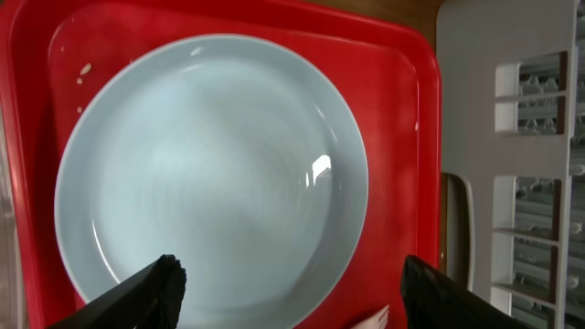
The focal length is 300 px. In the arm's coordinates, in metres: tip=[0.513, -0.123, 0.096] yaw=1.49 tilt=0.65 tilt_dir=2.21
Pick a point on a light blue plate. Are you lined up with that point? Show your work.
Light blue plate: pixel (214, 167)
Where the gripper would land if lowered straight down: (210, 213)
Gap right in the image ≈ 0.003 m
Gap up in the image ≈ 0.028 m
Image right, in the arm's axes = (cos(yaw), sin(yaw)) = (cos(1.49), sin(1.49)) = (0.081, 0.997)
Image up, in the arm's axes = (-sin(yaw), cos(yaw)) = (-0.997, 0.081)
Move = gap right × image right + gap up × image up = 0.003 × (0.081, 0.997) + 0.028 × (-0.997, 0.081) = (-0.028, 0.005) m
Goal = tip + move = (0.513, -0.123) + (-0.028, 0.005) = (0.485, -0.118) m
Distance to move = √((-0.028)² + 0.005²) = 0.028 m
Lined up (within 0.02 m)? 0.028 ≥ 0.02, so no
